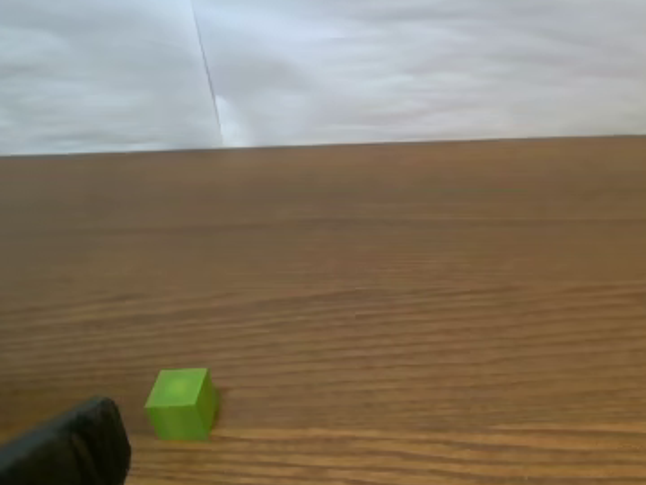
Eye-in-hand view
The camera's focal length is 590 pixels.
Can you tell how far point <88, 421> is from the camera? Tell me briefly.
It's about 3.7 inches away.
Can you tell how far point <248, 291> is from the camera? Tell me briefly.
It's about 17.3 inches away.
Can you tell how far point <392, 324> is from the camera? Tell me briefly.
It's about 15.2 inches away.
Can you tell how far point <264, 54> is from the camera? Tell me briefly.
It's about 24.1 inches away.
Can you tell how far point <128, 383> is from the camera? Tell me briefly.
It's about 14.7 inches away.
